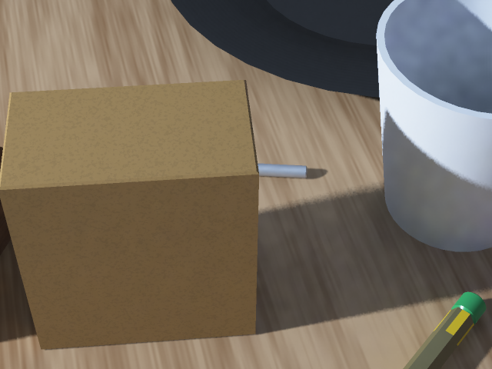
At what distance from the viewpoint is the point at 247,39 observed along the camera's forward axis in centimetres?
47.8

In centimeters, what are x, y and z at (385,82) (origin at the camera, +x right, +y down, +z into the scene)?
(5.2, -3.8, 35.6)

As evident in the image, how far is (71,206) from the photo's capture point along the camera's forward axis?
30.8 centimetres

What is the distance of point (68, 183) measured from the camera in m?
0.301

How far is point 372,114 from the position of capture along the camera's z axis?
45.9cm

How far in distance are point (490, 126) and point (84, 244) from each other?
0.146 meters

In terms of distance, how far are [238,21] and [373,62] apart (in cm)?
7.4

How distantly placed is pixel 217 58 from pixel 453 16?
0.452 ft

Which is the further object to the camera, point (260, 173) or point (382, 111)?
point (260, 173)

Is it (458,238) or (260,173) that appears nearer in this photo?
(458,238)

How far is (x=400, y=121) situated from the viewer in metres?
0.358

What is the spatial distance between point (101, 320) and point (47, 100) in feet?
0.282

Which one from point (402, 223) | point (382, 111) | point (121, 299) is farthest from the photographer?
point (402, 223)

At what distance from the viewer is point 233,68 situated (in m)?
0.482

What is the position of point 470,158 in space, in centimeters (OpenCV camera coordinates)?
(8.3, -0.9, 34.8)

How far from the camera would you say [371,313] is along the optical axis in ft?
1.241

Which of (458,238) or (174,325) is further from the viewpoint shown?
(458,238)

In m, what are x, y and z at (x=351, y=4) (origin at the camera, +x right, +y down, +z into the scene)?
(0.057, -0.097, 0.513)

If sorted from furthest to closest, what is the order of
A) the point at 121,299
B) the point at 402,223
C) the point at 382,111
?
1. the point at 402,223
2. the point at 382,111
3. the point at 121,299

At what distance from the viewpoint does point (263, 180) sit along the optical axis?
16.86 inches

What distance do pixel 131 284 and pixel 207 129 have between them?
6.5 cm

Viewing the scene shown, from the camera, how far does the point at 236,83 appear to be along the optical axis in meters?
0.334

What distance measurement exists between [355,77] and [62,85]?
0.145m
